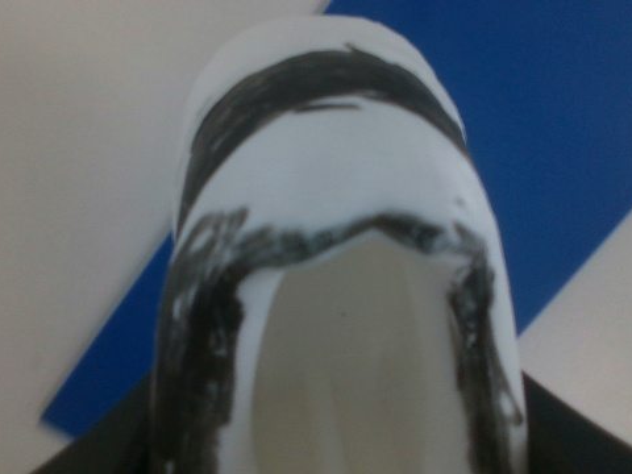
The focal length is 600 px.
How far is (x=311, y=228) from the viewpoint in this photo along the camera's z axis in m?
0.080

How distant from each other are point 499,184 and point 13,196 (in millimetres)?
142

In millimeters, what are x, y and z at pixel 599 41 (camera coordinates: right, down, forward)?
(80, -56, 171)

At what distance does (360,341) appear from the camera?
98mm

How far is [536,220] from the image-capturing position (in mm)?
183

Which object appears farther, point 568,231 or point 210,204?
point 568,231

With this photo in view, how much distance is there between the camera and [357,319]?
97mm

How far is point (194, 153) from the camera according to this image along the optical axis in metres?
0.125

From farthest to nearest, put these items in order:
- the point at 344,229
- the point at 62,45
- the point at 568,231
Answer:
the point at 568,231
the point at 62,45
the point at 344,229

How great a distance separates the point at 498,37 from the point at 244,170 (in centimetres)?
11.4

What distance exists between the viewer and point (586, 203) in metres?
0.183

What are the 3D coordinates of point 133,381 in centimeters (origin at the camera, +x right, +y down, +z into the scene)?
(-5.7, 4.5, 18.6)

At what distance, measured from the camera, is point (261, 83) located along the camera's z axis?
11.4 centimetres

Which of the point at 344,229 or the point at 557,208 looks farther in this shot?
the point at 557,208

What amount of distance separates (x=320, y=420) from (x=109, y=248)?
102 millimetres

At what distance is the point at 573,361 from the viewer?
0.646 ft

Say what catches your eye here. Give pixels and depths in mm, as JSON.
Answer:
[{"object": "mat", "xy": [573, 119], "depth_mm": 176}, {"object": "shoe", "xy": [329, 250], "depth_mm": 81}]

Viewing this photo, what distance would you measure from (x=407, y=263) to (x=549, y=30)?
0.366 ft
